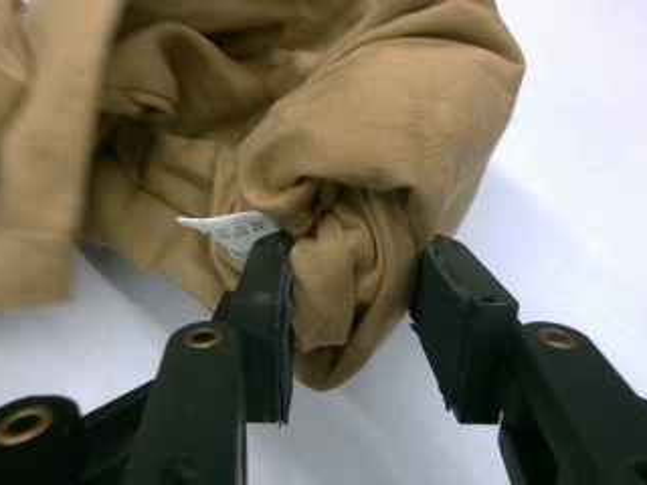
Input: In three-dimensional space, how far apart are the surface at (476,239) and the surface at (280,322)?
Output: 117 mm
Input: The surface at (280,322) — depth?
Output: 77 mm
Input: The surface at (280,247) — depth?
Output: 95 mm
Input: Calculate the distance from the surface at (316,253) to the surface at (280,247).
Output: 8 mm
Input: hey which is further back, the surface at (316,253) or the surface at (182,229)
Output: The surface at (182,229)
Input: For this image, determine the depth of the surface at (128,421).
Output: 66 mm
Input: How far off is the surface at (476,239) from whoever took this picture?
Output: 172 mm
